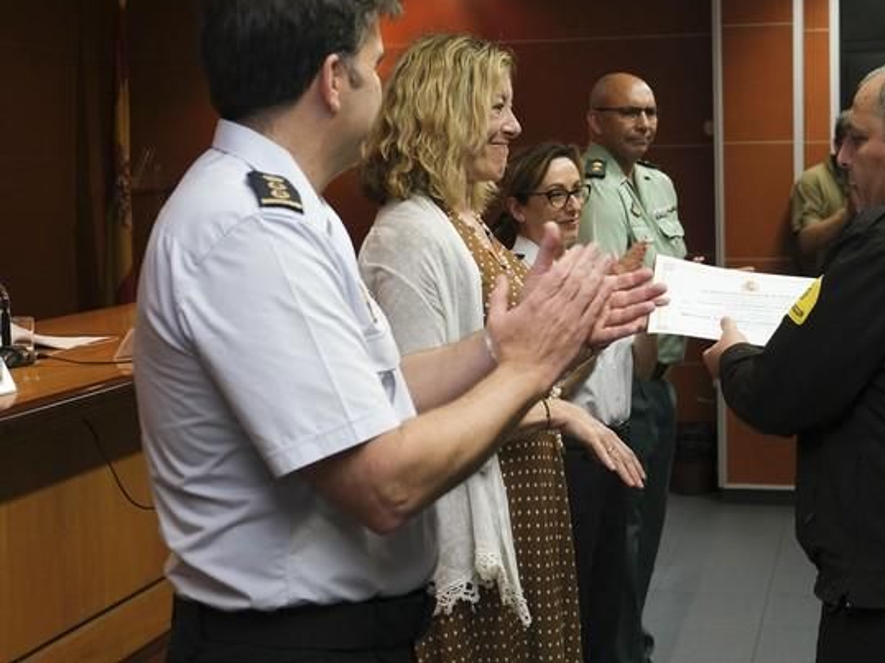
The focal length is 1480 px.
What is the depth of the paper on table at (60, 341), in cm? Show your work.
Edges: (11, 328), (109, 339)
Actual size ~ 27.1 cm
Size in pixels = sqrt((109 - 11)**2 + (339 - 328)**2) = 99 px
Depth = focal length * actual size / size in pixels = 1480 * 27.1 / 99 = 405.1 cm
